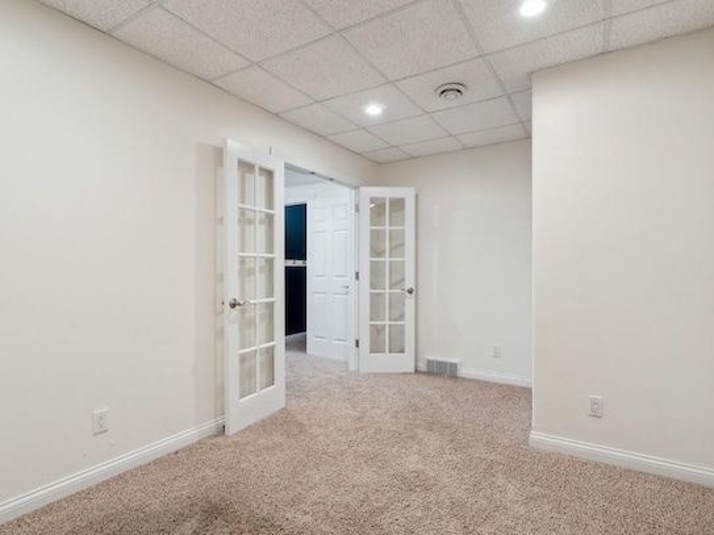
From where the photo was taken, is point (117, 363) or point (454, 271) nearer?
point (117, 363)

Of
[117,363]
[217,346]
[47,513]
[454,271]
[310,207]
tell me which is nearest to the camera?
[47,513]

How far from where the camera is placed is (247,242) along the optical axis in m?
2.99

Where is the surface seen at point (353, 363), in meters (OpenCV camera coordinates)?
(-0.04, 1.09, 4.42)

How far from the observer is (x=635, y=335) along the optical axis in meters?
2.19

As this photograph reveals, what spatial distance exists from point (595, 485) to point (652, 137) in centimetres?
193

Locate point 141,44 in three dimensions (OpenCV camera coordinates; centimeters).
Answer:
(-122, -127, 226)

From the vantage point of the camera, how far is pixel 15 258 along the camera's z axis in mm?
1838

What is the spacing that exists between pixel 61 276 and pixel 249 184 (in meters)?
1.36

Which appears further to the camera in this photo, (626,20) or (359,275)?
(359,275)

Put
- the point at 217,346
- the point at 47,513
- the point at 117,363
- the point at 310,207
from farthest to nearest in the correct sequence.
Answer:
the point at 310,207, the point at 217,346, the point at 117,363, the point at 47,513

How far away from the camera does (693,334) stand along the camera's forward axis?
80.3 inches

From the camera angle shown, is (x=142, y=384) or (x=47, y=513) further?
(x=142, y=384)

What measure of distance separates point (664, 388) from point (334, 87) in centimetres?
276

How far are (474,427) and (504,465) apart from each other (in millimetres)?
542

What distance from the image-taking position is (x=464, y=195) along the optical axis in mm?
4154

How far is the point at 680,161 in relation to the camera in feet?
6.81

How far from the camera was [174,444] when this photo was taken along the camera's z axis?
8.12ft

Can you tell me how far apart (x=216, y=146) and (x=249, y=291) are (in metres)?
1.07

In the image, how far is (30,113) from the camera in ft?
6.21

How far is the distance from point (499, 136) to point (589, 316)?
6.83 feet

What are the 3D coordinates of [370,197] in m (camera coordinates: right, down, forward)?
(0.15, -0.78, 4.39)

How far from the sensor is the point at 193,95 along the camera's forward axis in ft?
8.64
